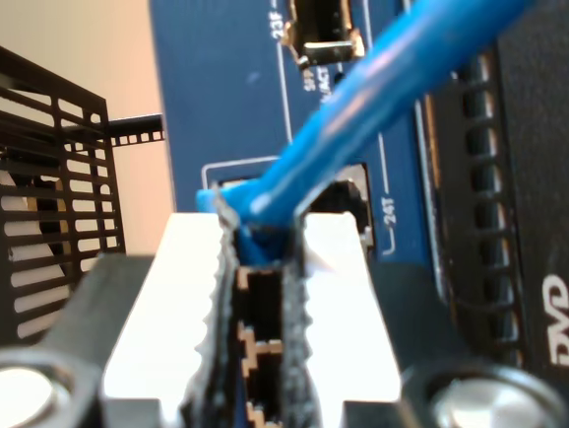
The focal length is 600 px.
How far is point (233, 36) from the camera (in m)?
0.110
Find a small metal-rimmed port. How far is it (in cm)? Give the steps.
Position in the image: (321, 36)
Opposite edges: (283, 36), (352, 25)
Apparent size = √((352 - 283)² + (36 - 25)²) = 70 px
Real size ≈ 1.3 cm
Depth = focal length · real size / apparent size = 600 · 1.3 / 70 = 11.1 cm
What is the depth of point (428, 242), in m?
0.105
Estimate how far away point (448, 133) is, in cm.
9.9
